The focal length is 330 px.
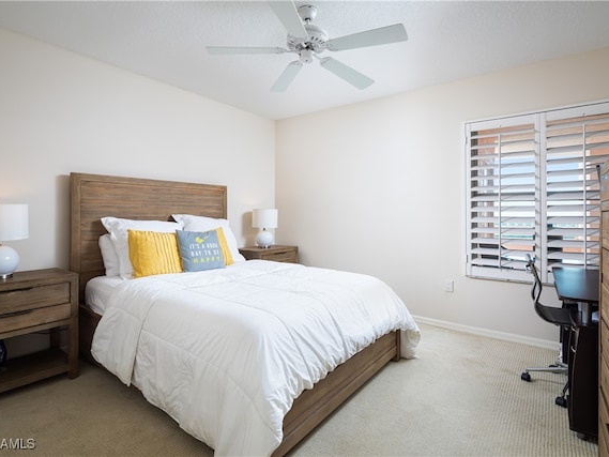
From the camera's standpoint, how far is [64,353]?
2657 millimetres

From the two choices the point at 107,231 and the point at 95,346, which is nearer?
the point at 95,346

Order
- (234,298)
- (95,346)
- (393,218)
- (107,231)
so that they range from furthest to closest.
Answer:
(393,218)
(107,231)
(95,346)
(234,298)

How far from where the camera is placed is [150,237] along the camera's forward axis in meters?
2.82

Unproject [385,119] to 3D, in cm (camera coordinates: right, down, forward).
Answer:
(95, -128, 390)

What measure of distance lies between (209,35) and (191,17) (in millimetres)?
239

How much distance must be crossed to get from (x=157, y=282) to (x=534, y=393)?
274 centimetres

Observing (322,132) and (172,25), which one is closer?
(172,25)

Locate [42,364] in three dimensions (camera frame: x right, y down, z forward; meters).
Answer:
(-1.92, 1.00, 2.45)

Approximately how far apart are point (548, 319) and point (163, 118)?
3.83 meters

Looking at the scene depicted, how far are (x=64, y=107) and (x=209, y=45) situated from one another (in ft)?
4.44

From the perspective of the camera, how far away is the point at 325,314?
1.96 m

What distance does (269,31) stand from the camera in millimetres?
2539

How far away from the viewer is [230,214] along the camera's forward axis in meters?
4.38

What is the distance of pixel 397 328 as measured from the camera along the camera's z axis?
2.58 m

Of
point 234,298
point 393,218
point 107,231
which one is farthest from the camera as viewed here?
point 393,218

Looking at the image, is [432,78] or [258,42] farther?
[432,78]

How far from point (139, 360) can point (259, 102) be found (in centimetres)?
318

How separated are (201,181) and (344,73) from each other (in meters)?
2.17

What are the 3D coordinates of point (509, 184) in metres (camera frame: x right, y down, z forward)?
(1.94, -0.41, 3.16)

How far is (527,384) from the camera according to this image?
2.38 meters

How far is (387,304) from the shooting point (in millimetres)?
2519

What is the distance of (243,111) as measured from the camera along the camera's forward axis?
14.6 ft
